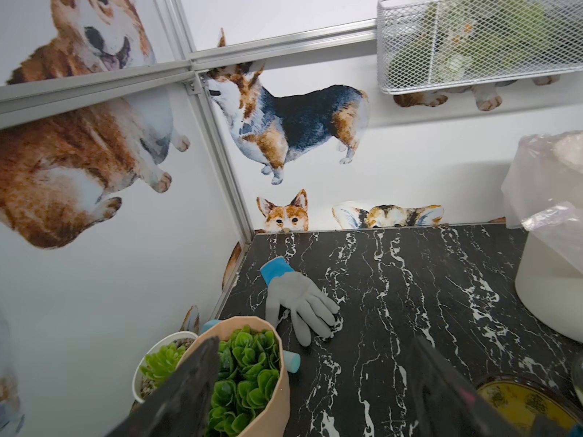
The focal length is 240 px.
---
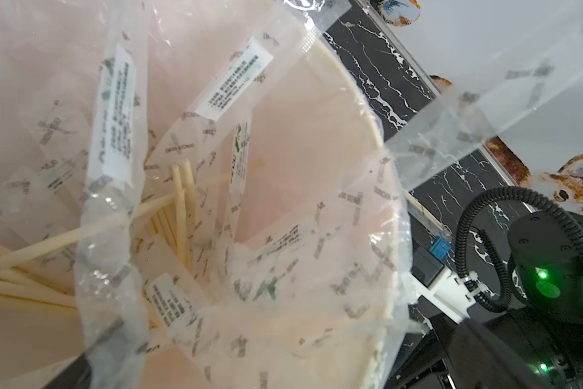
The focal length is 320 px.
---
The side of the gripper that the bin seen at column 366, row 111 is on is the right.
